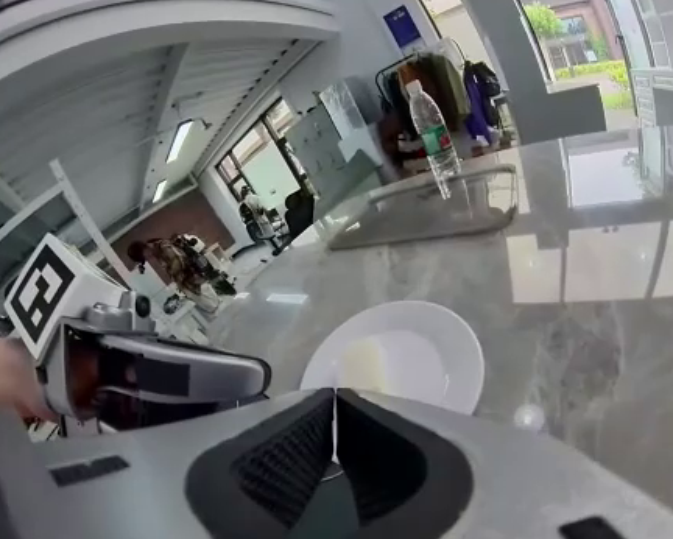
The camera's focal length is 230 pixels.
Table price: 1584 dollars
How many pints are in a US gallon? There are 8 pints in a US gallon.
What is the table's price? The table's price is 1584 dollars.
Next: depth of the plate at (433, 351) minus depth of the surface at (507, 416). I need it in cm. Digits only. 6
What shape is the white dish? The white dish is round.
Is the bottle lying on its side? No, the bottle is standing upright.
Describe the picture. A gripper with dark jaws faces a glossy grey table holding a white dish with a pale piece on it and a clear bottle, with another hand-held device at the left and a room with clothes on a rack behind.
